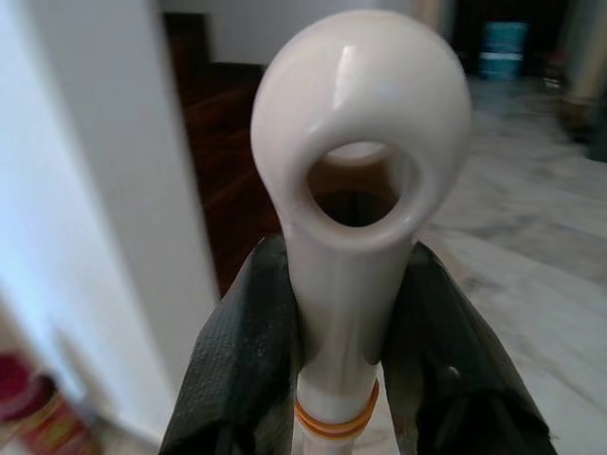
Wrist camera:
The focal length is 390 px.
| the spot at <296, 365> depth estimate (centimetres) | 7 |
| the spot at <342, 300> or the spot at <101, 152> nearer camera | spot at <342, 300> |
| the spot at <91, 89> distance to camera (centimetres) | 39 |
